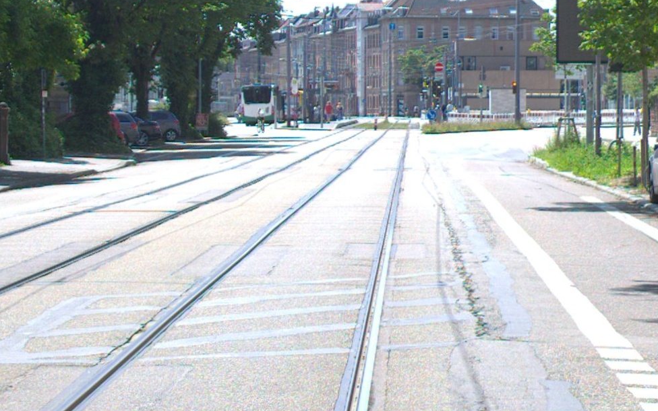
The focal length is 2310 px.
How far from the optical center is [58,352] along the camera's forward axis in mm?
14448

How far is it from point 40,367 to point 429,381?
7.53 ft

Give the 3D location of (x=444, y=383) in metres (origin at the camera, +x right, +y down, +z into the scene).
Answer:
(0.65, 0.99, 12.95)

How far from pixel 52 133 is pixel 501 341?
188ft

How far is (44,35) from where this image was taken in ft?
182

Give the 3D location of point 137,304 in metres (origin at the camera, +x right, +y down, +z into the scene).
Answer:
(-1.48, 0.77, 18.02)

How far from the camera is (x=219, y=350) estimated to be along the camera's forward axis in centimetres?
1455

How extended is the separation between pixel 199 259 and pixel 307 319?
704cm

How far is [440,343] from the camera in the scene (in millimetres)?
15108

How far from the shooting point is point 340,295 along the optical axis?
1899 cm

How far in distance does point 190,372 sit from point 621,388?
2.48m

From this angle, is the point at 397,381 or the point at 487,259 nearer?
the point at 397,381

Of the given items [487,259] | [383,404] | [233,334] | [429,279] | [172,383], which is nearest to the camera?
[383,404]

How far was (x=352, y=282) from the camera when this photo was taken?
2035 cm

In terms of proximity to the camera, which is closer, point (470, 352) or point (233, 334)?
point (470, 352)

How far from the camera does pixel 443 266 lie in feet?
74.8

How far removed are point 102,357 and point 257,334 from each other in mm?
1663

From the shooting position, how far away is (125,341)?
15.2 m

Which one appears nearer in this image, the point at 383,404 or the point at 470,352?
the point at 383,404

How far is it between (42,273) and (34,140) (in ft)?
166

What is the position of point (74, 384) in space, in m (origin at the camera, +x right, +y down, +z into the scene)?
(-1.40, 0.98, 12.89)

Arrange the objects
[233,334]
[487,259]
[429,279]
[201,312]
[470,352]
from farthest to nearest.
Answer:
[487,259], [429,279], [201,312], [233,334], [470,352]

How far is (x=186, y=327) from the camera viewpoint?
53.7ft
